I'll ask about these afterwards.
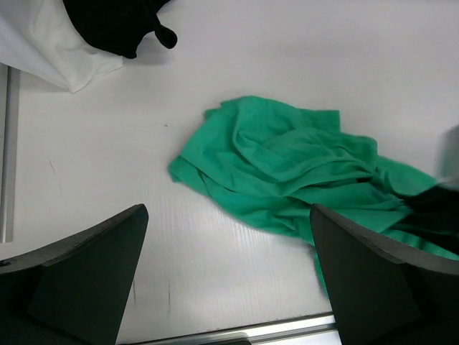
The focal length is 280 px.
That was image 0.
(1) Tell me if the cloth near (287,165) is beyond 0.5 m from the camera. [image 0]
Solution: no
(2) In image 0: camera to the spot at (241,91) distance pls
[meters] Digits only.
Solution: 0.401
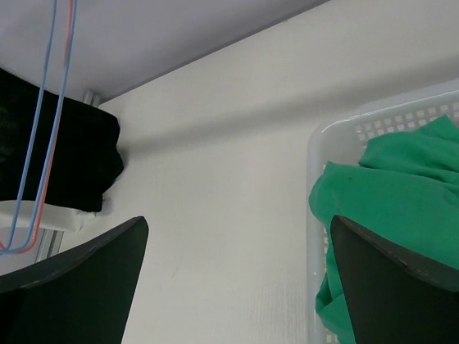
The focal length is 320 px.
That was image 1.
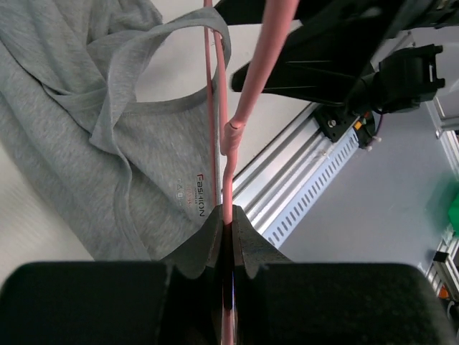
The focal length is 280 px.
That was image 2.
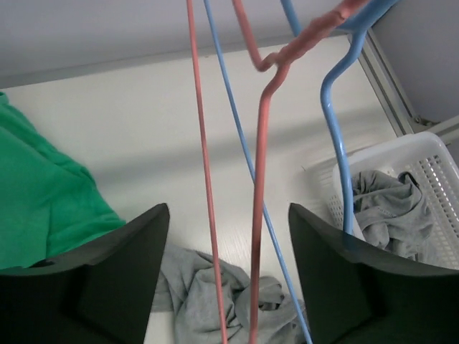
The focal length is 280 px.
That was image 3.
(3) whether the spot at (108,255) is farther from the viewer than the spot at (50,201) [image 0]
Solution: no
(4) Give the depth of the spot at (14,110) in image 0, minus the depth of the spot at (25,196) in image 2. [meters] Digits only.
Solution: 0.087
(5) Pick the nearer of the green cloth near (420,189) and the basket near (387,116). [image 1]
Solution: green cloth
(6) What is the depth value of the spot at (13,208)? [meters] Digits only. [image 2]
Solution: 0.261
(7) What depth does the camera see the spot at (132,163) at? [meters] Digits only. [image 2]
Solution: 0.274
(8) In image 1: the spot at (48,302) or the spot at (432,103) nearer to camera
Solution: spot at (48,302)
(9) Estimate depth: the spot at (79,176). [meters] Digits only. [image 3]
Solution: 0.445
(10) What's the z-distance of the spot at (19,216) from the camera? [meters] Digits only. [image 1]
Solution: 0.708
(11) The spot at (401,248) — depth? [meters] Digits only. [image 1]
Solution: 0.098
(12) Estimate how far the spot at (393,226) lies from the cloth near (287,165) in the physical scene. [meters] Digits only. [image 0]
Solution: 0.137
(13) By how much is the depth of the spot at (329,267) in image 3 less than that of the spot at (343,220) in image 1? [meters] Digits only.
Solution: 0.045
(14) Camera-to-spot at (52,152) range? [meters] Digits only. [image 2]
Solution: 0.252
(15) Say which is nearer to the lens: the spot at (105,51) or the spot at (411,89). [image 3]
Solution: spot at (105,51)
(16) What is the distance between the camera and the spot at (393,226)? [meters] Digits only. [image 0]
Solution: 0.314
